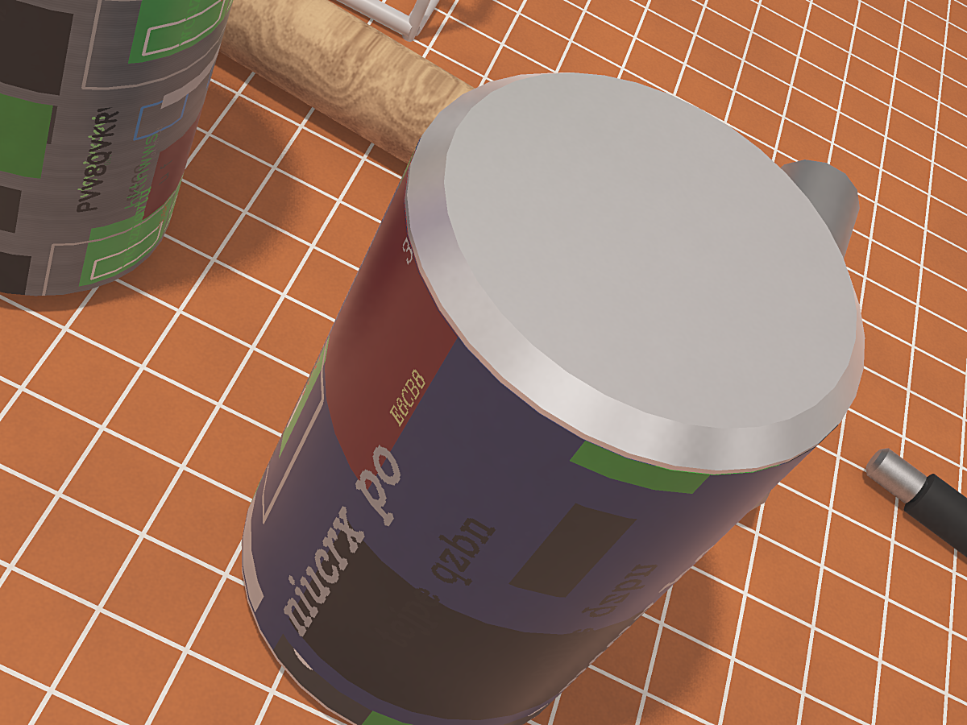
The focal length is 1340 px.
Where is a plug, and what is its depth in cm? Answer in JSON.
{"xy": [923, 497], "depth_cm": 33.1}
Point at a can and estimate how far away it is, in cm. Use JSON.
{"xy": [543, 399], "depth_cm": 17.3}
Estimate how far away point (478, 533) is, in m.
0.20
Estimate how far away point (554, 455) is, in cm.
17.7
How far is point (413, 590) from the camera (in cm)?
21.1
